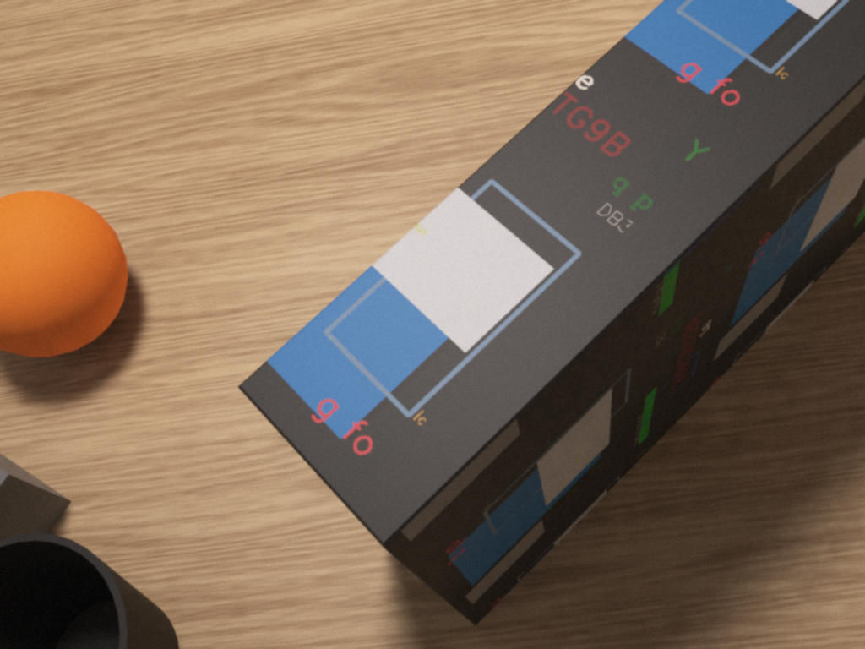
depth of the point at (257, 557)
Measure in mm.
It's roughly 447 mm from the lens.
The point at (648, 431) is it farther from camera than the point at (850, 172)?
Yes
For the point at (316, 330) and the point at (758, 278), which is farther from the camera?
the point at (758, 278)
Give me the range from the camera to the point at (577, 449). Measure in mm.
It's 322 mm away.
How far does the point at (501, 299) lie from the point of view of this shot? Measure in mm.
256 mm, roughly.
